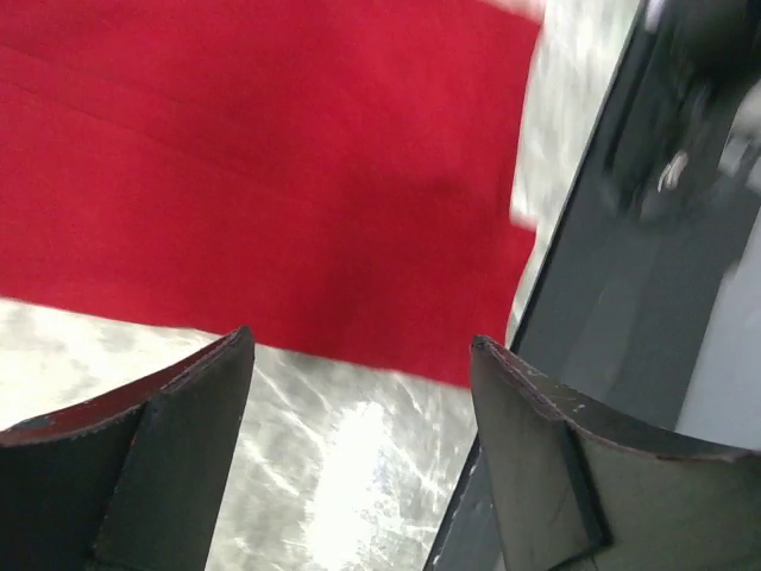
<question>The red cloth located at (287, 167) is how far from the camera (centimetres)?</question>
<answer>25.3 cm.</answer>
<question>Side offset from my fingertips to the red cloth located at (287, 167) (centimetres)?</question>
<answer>Around 4.6 cm left.</answer>
